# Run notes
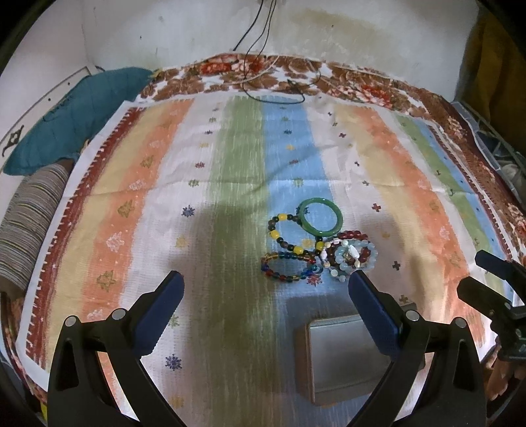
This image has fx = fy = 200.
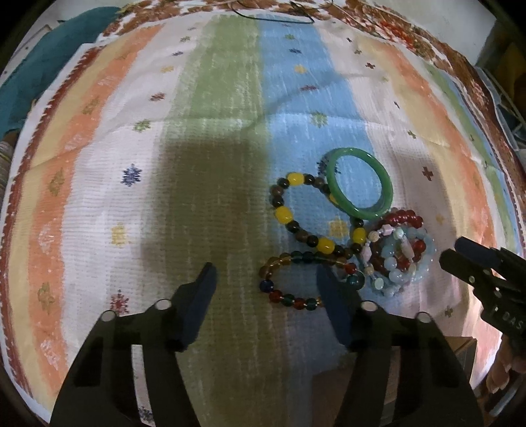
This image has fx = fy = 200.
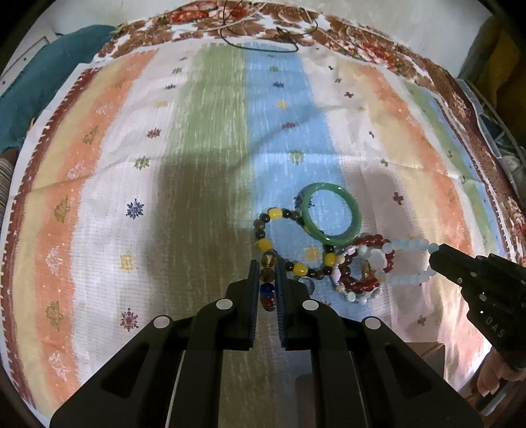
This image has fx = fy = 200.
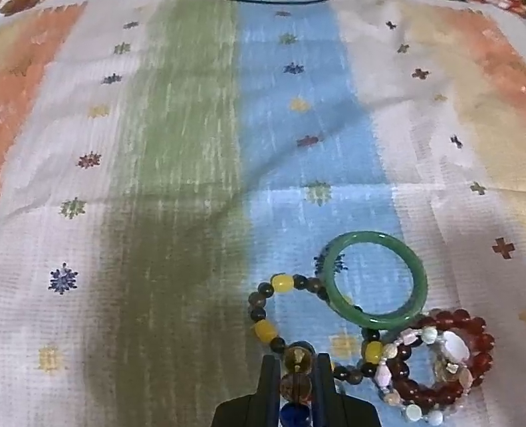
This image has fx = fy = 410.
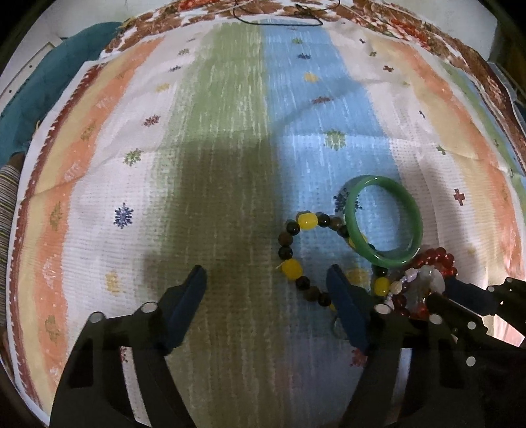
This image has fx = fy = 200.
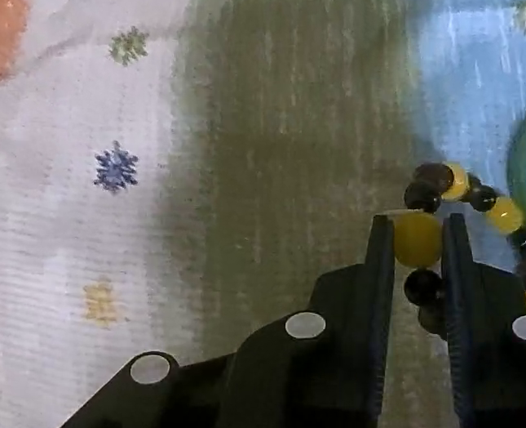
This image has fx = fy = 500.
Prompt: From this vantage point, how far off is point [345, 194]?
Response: 19.2 cm

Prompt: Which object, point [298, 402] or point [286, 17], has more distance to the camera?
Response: Point [286, 17]

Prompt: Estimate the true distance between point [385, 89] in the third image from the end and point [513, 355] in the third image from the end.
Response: 28.4 cm

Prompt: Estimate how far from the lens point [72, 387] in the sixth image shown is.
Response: 20.0 cm

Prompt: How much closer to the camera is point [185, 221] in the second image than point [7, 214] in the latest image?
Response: 7.7 cm

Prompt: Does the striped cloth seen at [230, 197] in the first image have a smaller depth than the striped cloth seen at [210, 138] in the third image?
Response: No

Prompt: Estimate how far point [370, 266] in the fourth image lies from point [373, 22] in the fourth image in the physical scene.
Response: 36.6 cm

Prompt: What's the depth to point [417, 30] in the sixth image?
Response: 19.9 cm

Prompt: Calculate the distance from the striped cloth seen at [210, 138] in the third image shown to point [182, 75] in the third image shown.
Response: 19.2 cm

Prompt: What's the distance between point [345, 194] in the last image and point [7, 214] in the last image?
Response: 16.5 cm

